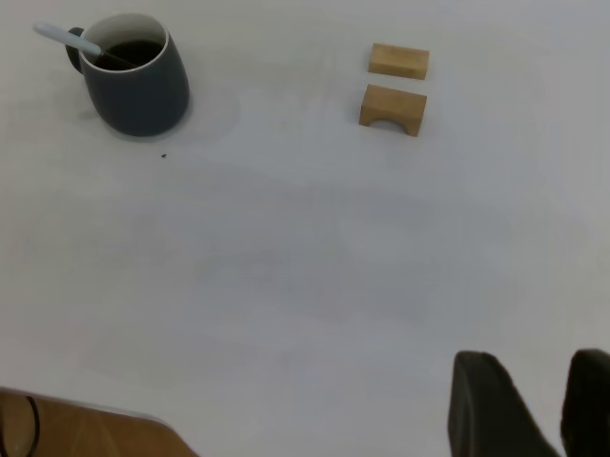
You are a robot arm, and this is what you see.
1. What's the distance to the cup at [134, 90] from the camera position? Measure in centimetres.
51.6 cm
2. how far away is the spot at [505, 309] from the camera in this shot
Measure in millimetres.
490 mm
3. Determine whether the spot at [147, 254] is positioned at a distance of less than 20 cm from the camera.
no
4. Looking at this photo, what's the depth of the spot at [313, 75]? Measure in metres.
0.616 m
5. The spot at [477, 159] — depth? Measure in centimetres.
56.6 cm
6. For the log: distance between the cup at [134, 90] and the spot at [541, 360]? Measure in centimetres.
41.3 cm
